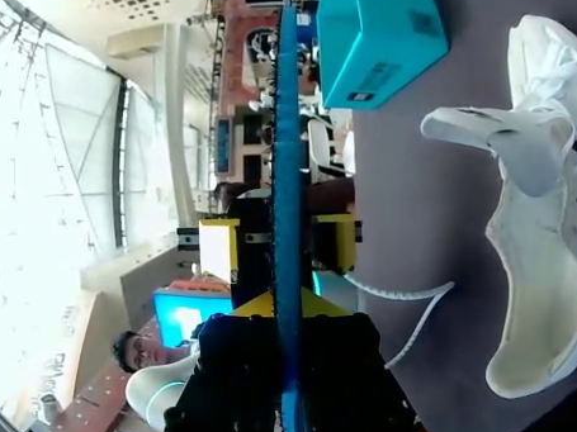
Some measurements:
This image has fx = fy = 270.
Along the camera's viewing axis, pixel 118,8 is 169.6 in out.
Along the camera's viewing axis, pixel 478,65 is 9.1 in out.
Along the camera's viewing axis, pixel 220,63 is 233.4 in out.
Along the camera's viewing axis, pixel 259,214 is 7.5 in out.
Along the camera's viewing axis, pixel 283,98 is 3.0 in out.
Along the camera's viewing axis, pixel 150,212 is 283.6 in out.
